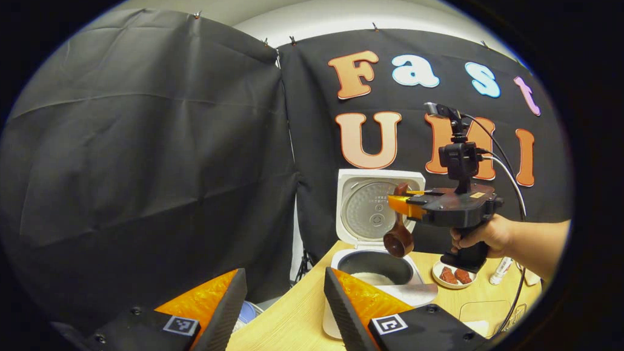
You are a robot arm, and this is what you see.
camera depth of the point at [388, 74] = 80cm.
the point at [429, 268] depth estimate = 57cm.
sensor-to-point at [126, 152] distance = 34cm.
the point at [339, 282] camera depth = 12cm.
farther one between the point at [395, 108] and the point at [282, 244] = The point at [282, 244].
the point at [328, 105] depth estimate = 100cm.
